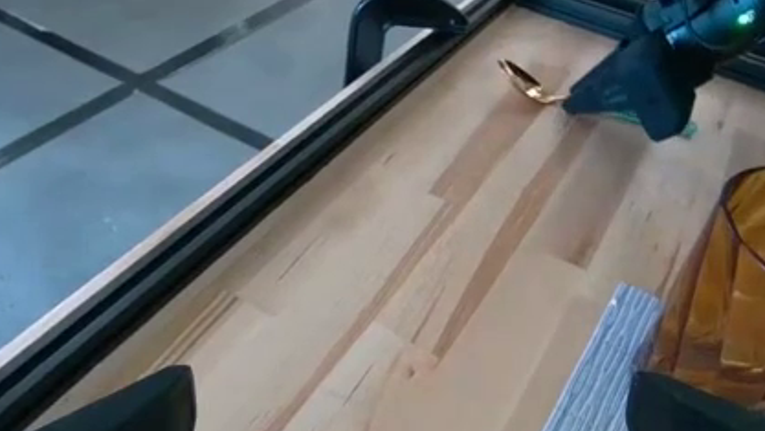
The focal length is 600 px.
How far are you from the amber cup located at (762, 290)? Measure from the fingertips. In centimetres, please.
18.6 cm from the fingertips.
